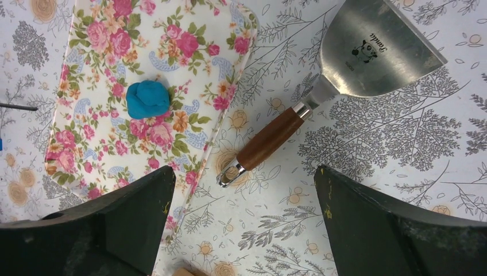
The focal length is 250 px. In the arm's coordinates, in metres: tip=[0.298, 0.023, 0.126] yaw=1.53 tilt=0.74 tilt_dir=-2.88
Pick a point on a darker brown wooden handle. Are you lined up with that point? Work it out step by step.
Darker brown wooden handle: pixel (274, 134)
Spot straight below the gripper: (273, 141)
Error right in the picture ≈ 0.001 m
Error up in the picture ≈ 0.007 m
Picture right, in the arm's axes = (cos(yaw), sin(yaw)) = (cos(1.53), sin(1.53)) = (0.041, 0.999)
Picture up, in the arm's axes = (-sin(yaw), cos(yaw)) = (-0.999, 0.041)
Move = error right × picture right + error up × picture up = 0.001 × (0.041, 0.999) + 0.007 × (-0.999, 0.041) = (-0.007, 0.001) m
New position = tip + move = (0.298, 0.023) + (-0.007, 0.001) = (0.291, 0.024) m
Distance to move = √((-0.007)² + 0.001²) = 0.007 m
Lined up (within 0.02 m)? 0.007 < 0.02, so yes
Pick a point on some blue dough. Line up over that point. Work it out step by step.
Blue dough: pixel (147, 95)
Spot straight below the gripper: (273, 141)
Error right in the picture ≈ -0.130 m
Error up in the picture ≈ 0.047 m
Picture right, in the arm's axes = (cos(yaw), sin(yaw)) = (cos(1.53), sin(1.53)) = (0.041, 0.999)
Picture up, in the arm's axes = (-sin(yaw), cos(yaw)) = (-0.999, 0.041)
Move = error right × picture right + error up × picture up = -0.130 × (0.041, 0.999) + 0.047 × (-0.999, 0.041) = (-0.052, -0.128) m
New position = tip + move = (0.298, 0.023) + (-0.052, -0.128) = (0.246, -0.105) m
Distance to move = √((-0.052)² + (-0.128)²) = 0.138 m
Lined up already (within 0.02 m)? 0.138 ≥ 0.02, so no
